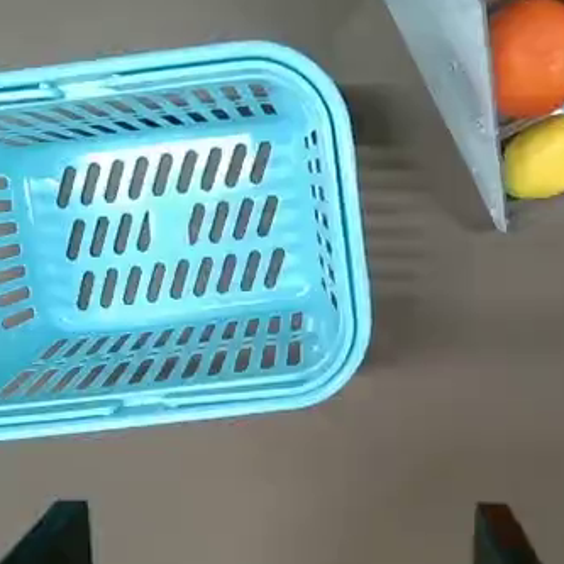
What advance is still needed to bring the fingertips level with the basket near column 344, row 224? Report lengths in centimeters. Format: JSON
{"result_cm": 27.0}
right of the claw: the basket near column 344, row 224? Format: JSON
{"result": true}
